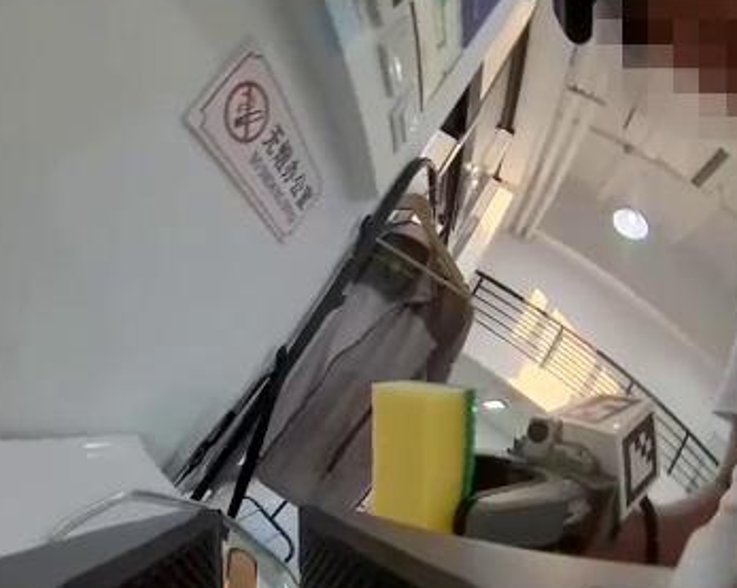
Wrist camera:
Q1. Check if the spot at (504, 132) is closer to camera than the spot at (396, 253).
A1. No.

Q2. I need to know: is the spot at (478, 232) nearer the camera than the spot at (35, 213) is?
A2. No.

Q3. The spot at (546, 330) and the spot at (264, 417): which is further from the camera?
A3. The spot at (546, 330).

